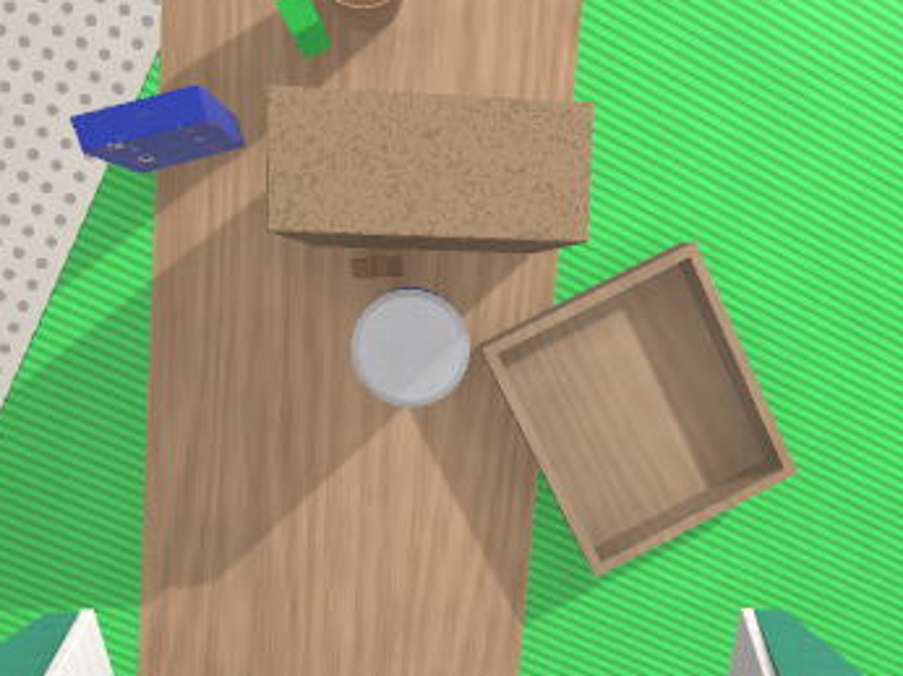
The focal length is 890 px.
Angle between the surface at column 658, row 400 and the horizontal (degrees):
0°
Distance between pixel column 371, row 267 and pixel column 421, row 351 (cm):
9 centimetres
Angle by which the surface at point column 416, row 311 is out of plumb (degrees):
88°
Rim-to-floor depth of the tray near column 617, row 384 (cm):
3 centimetres
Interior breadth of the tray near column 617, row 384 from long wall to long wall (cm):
14 centimetres
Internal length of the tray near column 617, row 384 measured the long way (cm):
16 centimetres
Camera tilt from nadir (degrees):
4°
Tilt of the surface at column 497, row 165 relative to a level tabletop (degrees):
0°
